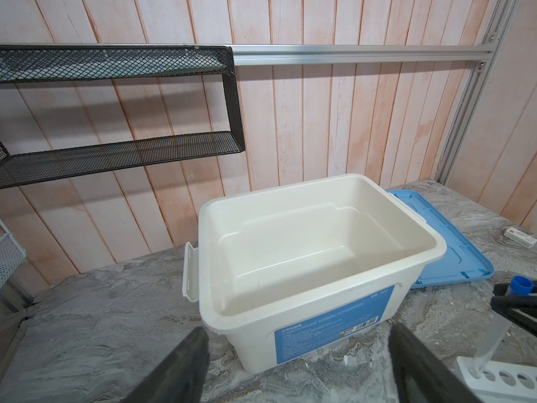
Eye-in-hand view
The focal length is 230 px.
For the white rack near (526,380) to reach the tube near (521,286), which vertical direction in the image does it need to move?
Up.
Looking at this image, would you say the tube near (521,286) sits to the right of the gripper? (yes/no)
Yes.
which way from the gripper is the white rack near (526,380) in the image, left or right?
Right.
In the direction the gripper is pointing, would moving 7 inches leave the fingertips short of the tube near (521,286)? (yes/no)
No.
